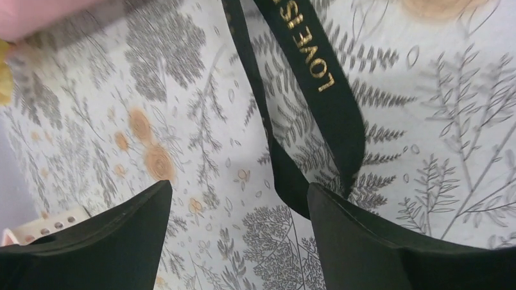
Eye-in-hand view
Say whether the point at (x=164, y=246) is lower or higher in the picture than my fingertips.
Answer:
lower
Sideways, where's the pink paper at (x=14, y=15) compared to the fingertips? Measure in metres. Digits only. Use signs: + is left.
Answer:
0.174
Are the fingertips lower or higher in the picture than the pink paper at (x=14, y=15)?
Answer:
lower
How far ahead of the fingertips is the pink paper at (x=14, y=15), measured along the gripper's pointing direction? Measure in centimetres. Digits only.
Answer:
13.3
